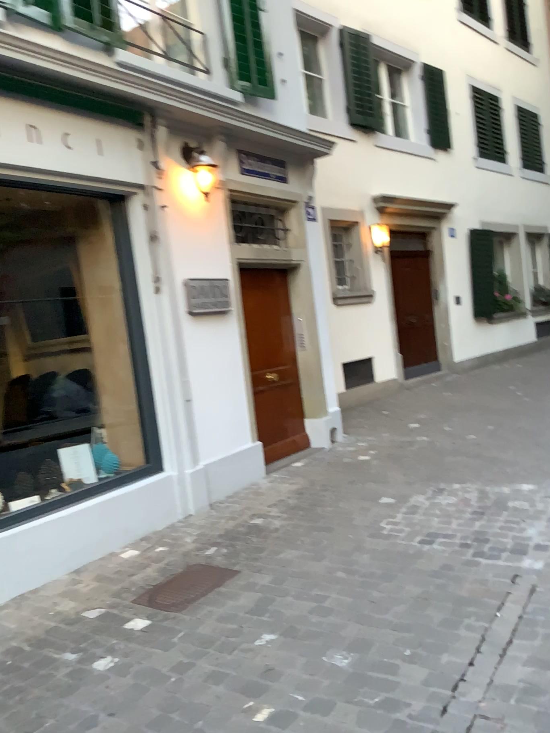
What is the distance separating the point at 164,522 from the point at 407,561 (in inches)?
72.5

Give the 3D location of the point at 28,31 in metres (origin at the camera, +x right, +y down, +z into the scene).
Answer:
(-1.43, -1.95, 3.71)

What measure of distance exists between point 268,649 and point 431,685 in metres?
0.71

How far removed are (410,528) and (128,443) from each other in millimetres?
2155

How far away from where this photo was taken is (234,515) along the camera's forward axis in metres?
4.57

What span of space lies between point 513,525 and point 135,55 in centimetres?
390

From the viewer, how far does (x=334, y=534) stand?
400 centimetres

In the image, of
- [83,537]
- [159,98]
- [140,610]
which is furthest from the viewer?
[159,98]

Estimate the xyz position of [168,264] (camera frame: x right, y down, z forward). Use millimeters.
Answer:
(-795, -758, 4775)

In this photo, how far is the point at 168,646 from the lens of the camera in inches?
113

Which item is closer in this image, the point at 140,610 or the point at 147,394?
the point at 140,610

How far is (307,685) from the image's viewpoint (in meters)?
2.47

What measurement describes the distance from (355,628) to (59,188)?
3306 mm

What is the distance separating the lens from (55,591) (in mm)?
3627

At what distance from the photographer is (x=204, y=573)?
363 centimetres

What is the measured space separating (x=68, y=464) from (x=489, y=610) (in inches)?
122

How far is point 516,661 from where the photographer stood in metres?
2.46

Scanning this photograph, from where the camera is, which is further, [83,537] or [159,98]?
[159,98]

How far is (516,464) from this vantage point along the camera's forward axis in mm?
5003

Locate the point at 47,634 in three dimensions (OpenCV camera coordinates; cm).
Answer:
(-110, 129, 313)

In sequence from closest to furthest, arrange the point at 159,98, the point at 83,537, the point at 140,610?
the point at 140,610 → the point at 83,537 → the point at 159,98

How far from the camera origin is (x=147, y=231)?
464cm
